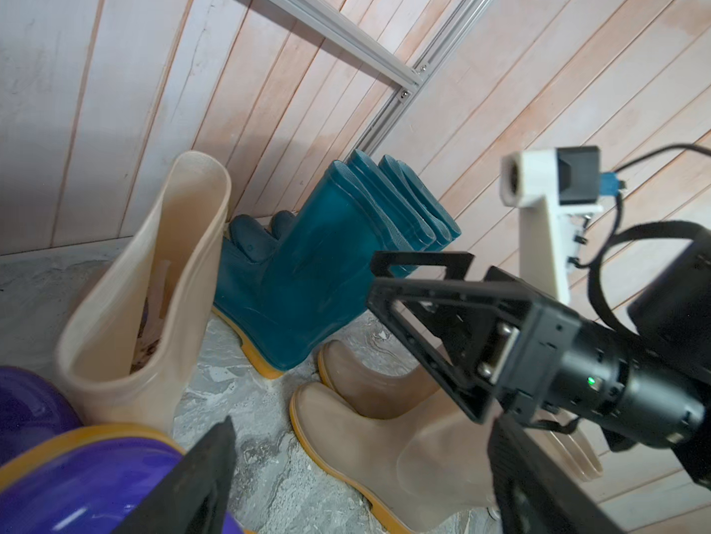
**Question:** Check the wrist cam and decide if the hand goes up or down to aim at the beige rain boot located at [412, 460].
**Answer:** down

**Question:** Need to know: does aligning with the beige rain boot located at [412, 460] require a leftward move of the jaws? Answer yes or no.
**Answer:** no

**Question:** How far in front of the end effector tip, along its axis, is the beige rain boot located at [412, 460] in cm? Roughly is fine.
**Answer:** 18 centimeters

